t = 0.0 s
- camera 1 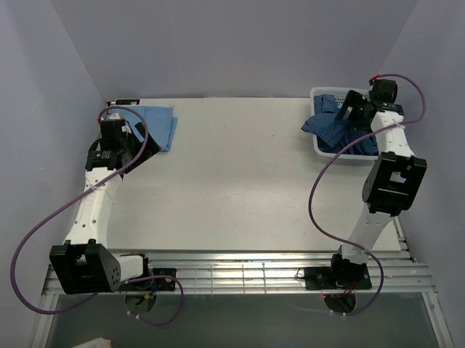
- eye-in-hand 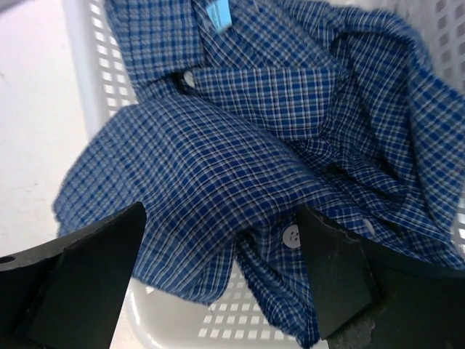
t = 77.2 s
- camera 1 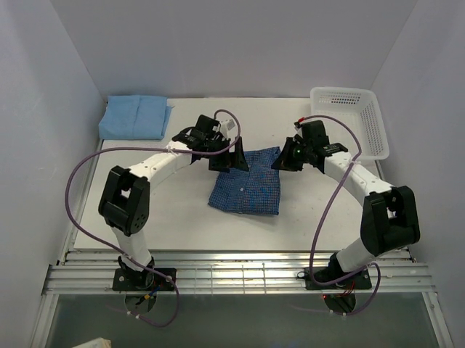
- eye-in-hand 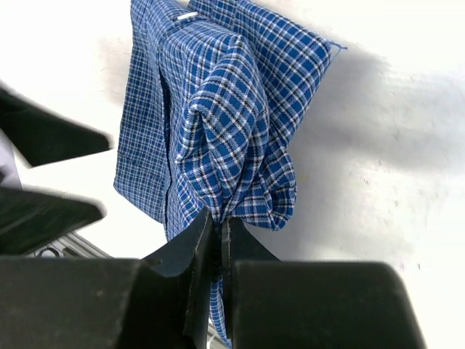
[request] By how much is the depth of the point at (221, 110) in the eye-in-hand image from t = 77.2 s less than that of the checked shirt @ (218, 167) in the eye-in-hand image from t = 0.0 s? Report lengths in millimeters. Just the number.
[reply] 25
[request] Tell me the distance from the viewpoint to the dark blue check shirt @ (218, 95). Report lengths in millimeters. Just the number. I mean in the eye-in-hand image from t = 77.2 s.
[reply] 128
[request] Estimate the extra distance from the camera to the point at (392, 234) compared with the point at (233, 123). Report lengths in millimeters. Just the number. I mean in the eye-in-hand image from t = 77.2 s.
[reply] 79
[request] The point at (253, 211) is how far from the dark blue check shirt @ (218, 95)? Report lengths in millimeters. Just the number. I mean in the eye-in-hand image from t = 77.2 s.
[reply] 63
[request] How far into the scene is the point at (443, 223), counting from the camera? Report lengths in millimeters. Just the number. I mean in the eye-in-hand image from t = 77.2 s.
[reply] 189
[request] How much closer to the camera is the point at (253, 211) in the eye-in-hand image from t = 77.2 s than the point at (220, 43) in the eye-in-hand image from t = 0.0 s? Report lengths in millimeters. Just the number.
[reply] 45
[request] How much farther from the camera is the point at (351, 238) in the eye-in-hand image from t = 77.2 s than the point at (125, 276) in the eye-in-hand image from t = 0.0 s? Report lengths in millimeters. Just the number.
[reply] 108
